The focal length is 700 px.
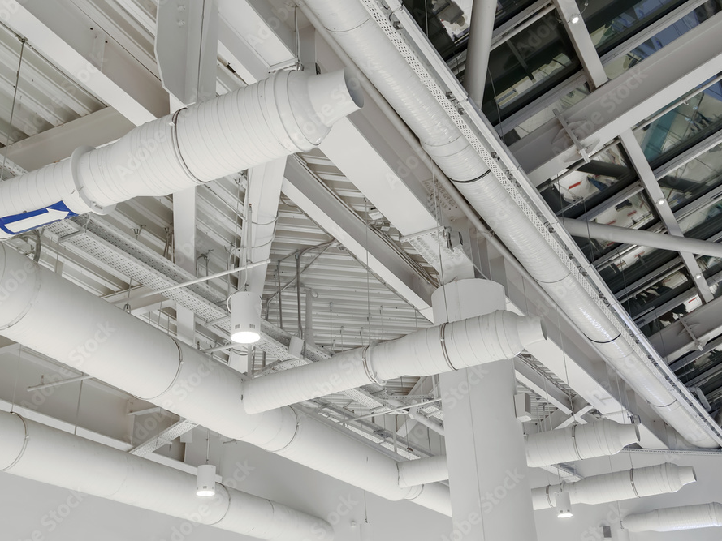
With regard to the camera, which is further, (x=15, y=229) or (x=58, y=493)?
(x=58, y=493)

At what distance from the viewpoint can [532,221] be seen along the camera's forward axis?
7.16 meters

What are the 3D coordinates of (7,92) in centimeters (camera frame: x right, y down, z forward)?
(-340, -171, 679)

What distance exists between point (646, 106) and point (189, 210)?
492 cm

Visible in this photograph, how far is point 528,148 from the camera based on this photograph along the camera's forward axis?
25.5ft

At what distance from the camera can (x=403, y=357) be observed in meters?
6.47

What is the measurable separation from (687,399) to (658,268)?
2.69 metres

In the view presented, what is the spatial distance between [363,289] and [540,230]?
14.7 ft

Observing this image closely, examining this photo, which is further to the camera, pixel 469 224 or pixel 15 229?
pixel 469 224

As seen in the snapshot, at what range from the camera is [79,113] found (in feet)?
23.2

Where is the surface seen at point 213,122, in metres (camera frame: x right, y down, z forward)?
(-0.75, -0.76, 3.58)

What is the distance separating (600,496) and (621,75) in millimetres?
7838

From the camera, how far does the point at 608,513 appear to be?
650 inches

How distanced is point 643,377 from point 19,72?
9.26m

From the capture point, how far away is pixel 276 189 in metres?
6.79

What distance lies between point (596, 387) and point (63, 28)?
946cm

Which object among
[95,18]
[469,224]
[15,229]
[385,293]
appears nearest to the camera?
[15,229]

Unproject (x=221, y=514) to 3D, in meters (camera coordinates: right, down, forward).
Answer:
(-2.33, 4.09, 11.72)

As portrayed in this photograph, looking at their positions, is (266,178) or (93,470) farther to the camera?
(93,470)

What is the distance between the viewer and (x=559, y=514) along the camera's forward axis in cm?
1203

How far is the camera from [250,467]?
15.6m

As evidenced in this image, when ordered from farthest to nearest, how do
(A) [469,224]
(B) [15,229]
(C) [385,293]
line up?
1. (C) [385,293]
2. (A) [469,224]
3. (B) [15,229]

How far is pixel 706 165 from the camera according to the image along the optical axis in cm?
943
